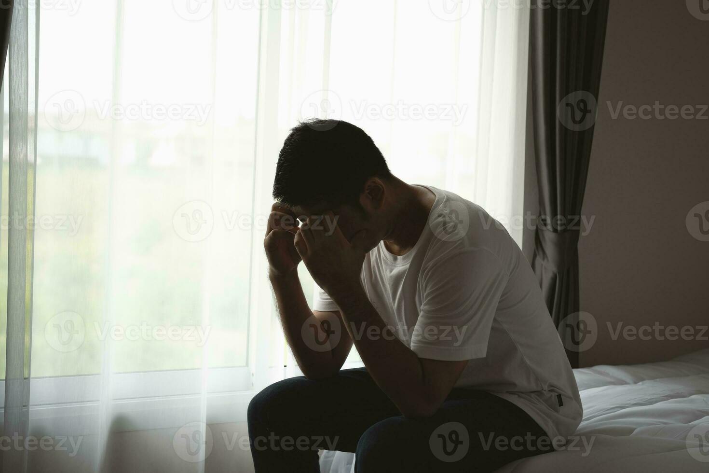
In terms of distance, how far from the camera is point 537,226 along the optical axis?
245 centimetres

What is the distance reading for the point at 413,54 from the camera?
2162mm

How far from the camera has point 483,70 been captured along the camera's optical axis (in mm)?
2268

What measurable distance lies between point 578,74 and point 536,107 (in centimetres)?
22

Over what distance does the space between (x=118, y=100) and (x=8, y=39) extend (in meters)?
0.32

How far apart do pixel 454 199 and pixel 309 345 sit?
1.56 ft

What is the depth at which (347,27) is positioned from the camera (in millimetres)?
2059

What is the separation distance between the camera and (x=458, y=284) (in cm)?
108

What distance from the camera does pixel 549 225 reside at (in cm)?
236

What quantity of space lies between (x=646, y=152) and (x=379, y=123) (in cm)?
137

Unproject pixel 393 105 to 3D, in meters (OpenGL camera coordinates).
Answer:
(0.15, 0.49, -2.12)

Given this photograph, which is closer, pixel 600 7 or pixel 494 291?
pixel 494 291

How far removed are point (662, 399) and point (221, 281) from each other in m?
1.42

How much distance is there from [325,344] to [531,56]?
1.66m

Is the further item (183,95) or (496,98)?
(496,98)

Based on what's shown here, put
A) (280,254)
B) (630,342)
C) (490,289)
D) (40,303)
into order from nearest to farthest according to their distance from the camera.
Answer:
(490,289), (280,254), (40,303), (630,342)

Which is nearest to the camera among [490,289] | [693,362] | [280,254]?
[490,289]

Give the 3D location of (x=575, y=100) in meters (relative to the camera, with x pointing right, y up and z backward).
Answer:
(0.92, 0.57, -2.36)

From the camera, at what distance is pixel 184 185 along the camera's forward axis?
1.86 m

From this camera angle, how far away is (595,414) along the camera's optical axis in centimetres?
150

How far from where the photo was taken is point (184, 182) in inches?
73.4

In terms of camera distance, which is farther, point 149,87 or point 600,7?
point 600,7

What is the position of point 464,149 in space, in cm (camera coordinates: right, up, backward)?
(44, 35, -227)
